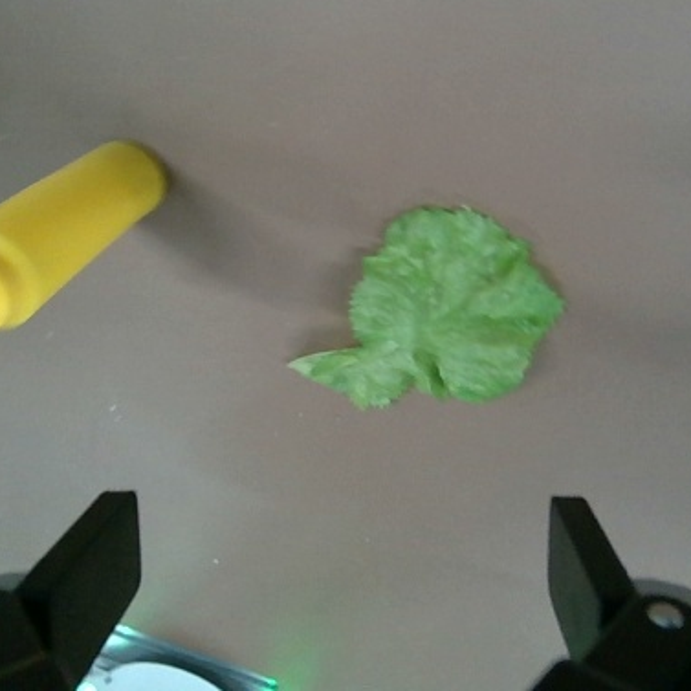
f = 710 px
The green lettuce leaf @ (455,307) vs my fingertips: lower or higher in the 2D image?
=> higher
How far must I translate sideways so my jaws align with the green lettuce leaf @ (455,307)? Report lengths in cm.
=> right: 4.7
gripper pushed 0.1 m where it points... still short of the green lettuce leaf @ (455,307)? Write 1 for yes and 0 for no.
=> 1
